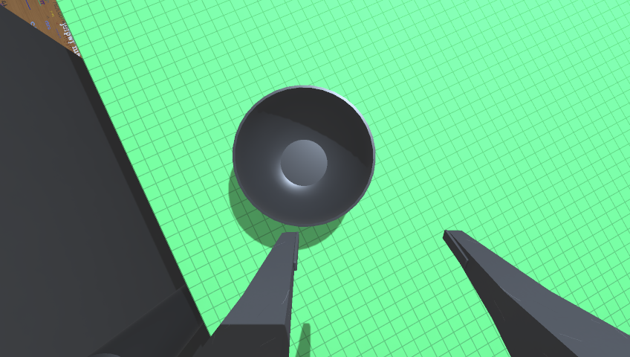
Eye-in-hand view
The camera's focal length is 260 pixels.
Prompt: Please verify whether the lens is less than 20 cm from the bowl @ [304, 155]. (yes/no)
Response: No

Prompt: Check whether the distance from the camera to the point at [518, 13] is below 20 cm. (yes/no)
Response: No

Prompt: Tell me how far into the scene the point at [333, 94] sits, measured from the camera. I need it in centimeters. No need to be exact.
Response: 30 cm

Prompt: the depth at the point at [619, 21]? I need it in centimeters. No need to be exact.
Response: 41 cm

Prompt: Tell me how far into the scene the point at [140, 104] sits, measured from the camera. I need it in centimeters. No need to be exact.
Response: 35 cm

